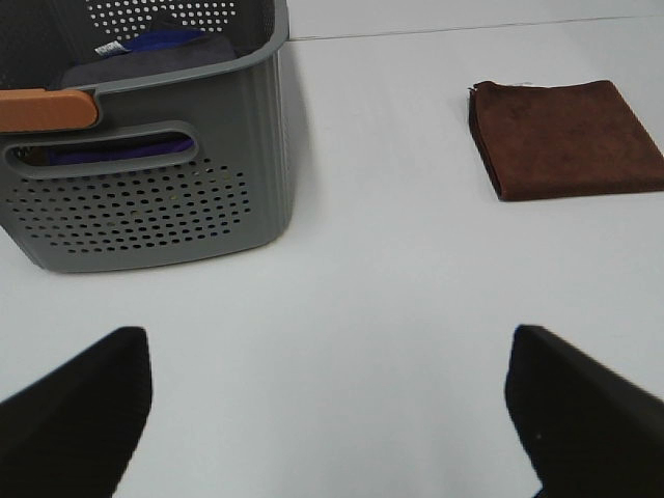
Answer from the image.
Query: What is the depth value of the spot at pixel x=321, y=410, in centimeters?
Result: 35.4 cm
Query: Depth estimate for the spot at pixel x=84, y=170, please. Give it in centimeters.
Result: 33.2 cm
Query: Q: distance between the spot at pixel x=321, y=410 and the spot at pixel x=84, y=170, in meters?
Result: 0.223 m
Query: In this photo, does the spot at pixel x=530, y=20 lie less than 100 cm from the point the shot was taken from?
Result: Yes
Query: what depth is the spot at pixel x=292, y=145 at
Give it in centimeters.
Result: 52.6 cm
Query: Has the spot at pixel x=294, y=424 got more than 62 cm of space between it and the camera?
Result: No
